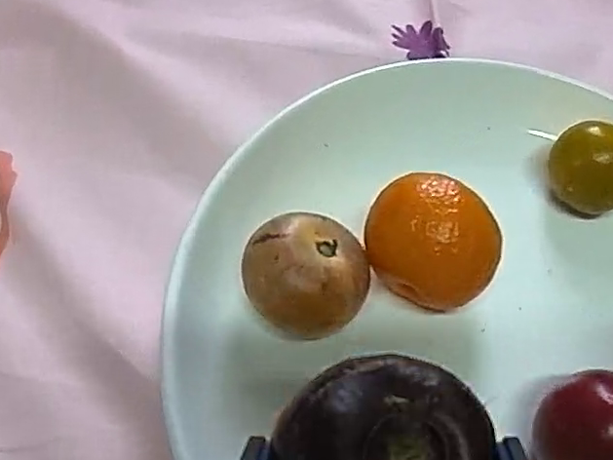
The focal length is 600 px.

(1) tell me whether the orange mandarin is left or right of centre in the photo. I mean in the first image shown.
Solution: Right.
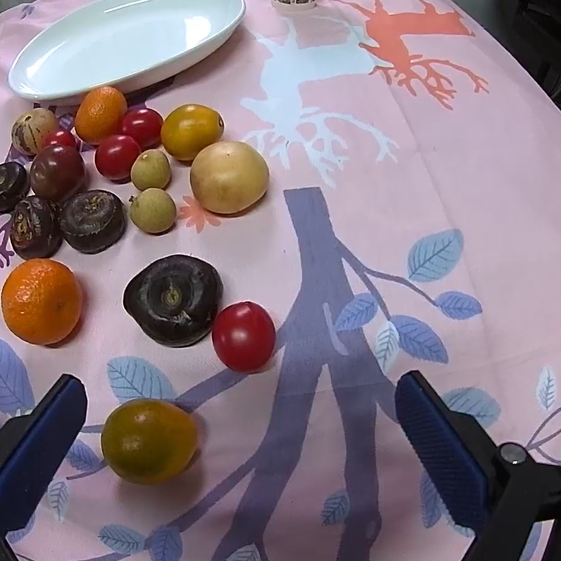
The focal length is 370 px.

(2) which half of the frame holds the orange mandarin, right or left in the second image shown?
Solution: Left.
